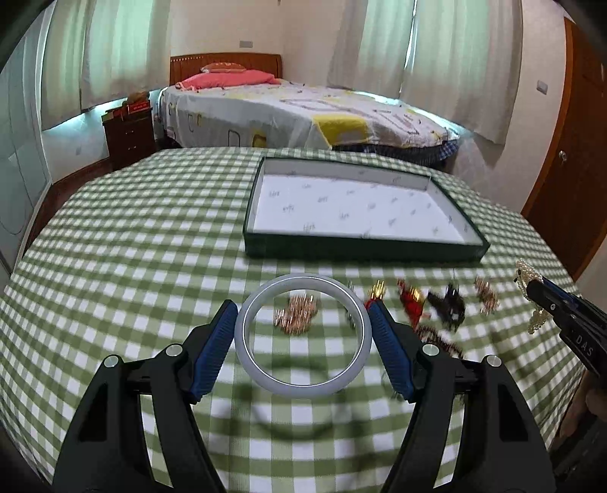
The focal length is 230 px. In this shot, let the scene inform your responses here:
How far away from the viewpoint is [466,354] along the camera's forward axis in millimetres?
170

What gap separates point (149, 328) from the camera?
0.535 ft

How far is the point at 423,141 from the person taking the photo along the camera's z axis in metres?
1.000

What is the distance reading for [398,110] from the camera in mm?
1206

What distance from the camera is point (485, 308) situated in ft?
0.699

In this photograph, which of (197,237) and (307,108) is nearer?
(197,237)

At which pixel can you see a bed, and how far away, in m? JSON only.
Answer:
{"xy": [303, 109], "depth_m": 0.610}

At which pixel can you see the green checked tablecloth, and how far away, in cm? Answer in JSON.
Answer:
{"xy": [132, 247], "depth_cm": 23.1}

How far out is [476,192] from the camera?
561mm

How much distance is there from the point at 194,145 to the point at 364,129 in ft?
3.217

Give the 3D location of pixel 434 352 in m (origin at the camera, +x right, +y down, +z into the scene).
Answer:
(0.046, 0.038, 0.067)

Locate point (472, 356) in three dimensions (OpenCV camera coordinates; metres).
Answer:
(0.168, 0.111, 0.167)

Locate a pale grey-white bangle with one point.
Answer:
(302, 336)

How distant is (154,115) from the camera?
5.319ft

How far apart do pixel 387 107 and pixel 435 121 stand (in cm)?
49.9

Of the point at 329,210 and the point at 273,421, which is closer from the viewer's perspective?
the point at 273,421

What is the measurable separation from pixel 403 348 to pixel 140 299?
0.223 meters

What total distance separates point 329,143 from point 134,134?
1.821 metres

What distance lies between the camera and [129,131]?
135.3 centimetres

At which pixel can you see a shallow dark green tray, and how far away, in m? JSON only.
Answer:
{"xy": [364, 252], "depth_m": 0.247}

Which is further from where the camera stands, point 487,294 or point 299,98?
point 299,98
